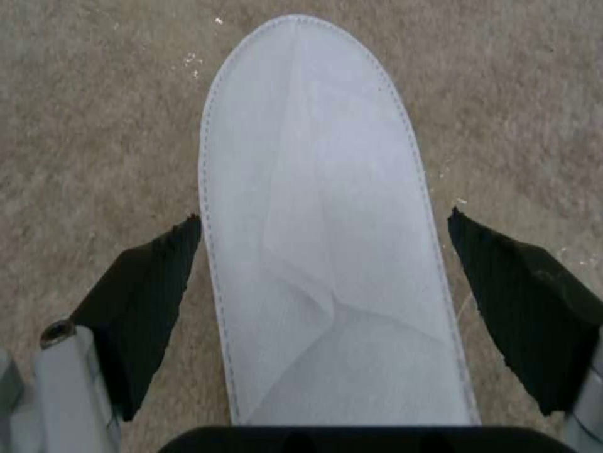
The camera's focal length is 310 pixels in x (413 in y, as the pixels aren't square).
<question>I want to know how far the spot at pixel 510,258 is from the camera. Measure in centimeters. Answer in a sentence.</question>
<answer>The spot at pixel 510,258 appears at a camera distance of 9.0 centimeters.</answer>
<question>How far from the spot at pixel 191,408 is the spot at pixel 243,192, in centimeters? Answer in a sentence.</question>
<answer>The real-world distance between the spot at pixel 243,192 and the spot at pixel 191,408 is approximately 7.5 centimeters.</answer>
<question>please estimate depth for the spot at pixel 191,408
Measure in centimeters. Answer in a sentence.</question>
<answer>In camera coordinates, the spot at pixel 191,408 has a depth of 12.7 centimeters.</answer>
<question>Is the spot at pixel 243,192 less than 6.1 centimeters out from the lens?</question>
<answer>No.</answer>
